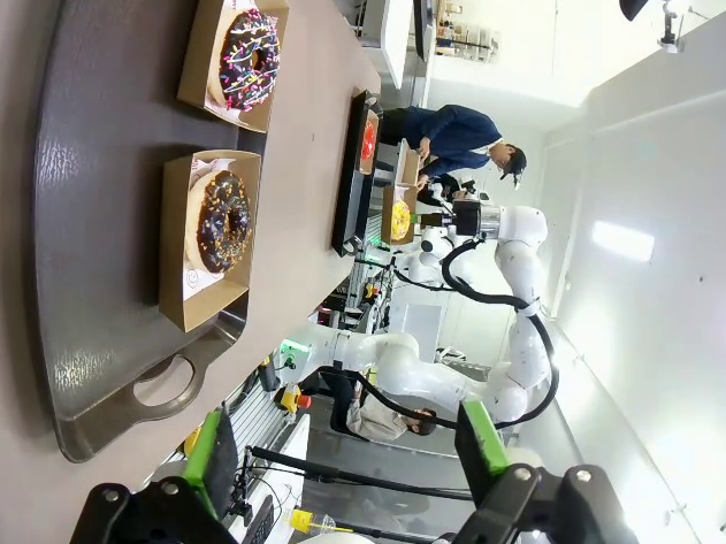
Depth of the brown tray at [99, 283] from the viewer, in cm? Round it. 25 centimetres
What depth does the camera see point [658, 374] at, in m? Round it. 2.18 metres
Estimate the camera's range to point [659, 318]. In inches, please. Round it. 90 inches
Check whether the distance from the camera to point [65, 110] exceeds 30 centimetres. no
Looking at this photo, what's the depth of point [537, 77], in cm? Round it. 398 centimetres
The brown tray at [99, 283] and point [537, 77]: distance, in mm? 4789 millimetres
